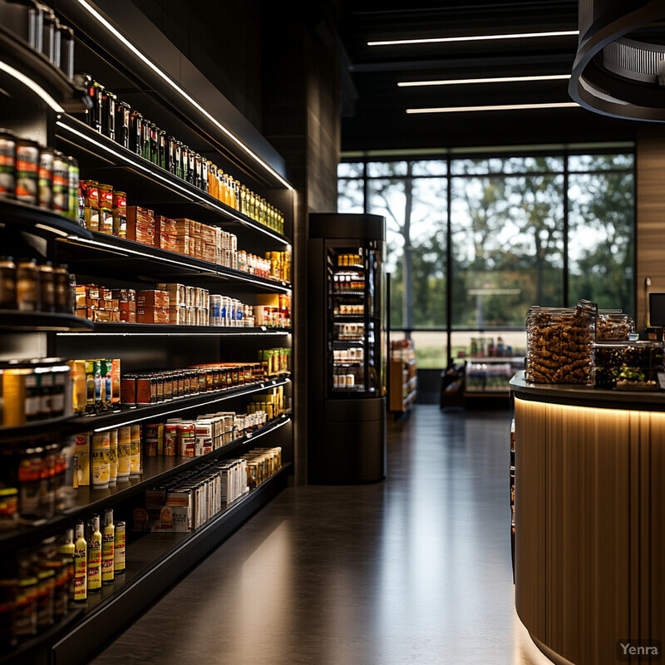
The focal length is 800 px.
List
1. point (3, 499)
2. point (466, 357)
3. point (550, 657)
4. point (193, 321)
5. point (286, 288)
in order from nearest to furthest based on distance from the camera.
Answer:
point (3, 499) → point (550, 657) → point (193, 321) → point (286, 288) → point (466, 357)

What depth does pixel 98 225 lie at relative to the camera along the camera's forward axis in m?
3.75

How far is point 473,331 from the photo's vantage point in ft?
53.4

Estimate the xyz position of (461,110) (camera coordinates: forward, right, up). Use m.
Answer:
(12.09, 1.96, 3.38)

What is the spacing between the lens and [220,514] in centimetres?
534

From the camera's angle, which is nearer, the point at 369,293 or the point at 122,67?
the point at 122,67

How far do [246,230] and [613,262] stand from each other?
35.4 feet

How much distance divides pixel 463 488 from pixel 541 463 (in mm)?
4173

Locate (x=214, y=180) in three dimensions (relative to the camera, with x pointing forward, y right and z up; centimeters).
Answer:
(542, -80, 103)

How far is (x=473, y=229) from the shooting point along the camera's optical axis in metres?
16.2

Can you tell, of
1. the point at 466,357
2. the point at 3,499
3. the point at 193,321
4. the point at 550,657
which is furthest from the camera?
the point at 466,357

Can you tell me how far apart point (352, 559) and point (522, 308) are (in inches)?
469

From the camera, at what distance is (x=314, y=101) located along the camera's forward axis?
7.91 m

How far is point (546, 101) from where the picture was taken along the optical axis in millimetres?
14141

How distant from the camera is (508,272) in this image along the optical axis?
1611cm

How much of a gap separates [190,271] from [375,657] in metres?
2.63

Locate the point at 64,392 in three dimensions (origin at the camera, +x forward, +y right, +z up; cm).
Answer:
(290, -98, -22)

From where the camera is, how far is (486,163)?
16109 millimetres

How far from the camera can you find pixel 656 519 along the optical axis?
2.93 metres

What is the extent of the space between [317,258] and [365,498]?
2291 mm

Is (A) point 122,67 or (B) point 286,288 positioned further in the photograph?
(B) point 286,288

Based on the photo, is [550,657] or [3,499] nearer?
[3,499]

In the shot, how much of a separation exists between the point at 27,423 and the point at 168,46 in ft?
7.75
